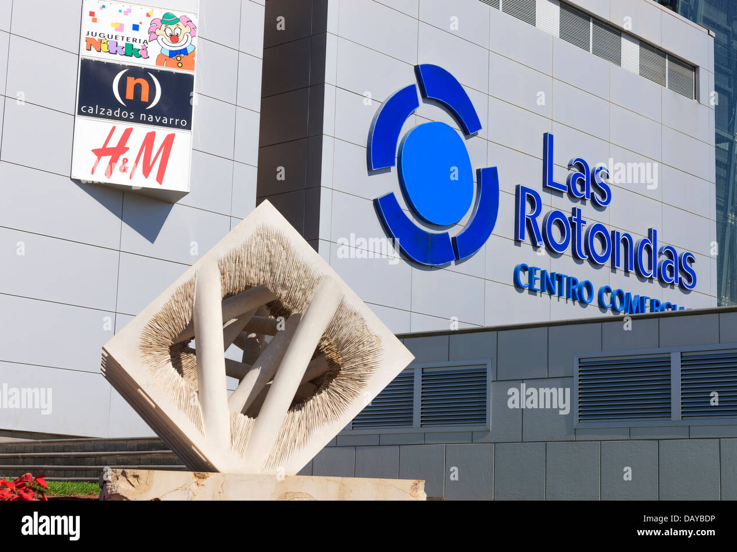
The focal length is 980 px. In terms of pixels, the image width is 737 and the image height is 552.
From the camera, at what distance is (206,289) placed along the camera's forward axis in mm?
11078

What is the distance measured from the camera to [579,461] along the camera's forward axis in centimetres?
1544

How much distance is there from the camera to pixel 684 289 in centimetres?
3585

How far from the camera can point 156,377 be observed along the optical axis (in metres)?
10.8

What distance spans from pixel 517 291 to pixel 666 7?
15626mm

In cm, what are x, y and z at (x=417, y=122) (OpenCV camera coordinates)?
(139, -440, 2811)

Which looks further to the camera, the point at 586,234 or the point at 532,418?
the point at 586,234

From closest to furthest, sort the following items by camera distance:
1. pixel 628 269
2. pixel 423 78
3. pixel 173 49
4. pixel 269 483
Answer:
pixel 269 483 → pixel 173 49 → pixel 423 78 → pixel 628 269

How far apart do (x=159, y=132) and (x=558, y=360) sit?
461 inches

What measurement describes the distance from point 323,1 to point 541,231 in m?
10.0

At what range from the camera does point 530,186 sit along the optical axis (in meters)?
31.1

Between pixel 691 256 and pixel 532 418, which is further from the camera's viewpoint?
pixel 691 256

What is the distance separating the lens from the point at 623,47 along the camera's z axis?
3547 centimetres

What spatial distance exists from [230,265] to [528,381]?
6761 mm

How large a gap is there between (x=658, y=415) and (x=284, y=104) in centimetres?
1560

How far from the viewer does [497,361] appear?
16.8 metres

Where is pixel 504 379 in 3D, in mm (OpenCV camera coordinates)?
(2307, 1745, 16657)

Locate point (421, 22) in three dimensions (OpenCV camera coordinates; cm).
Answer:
(154, -742, 2877)

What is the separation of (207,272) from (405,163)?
16.9 metres

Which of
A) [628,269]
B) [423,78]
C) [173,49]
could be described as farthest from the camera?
[628,269]

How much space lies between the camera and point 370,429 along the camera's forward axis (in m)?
18.5

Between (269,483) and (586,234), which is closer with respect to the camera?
(269,483)

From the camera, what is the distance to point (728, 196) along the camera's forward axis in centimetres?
4310
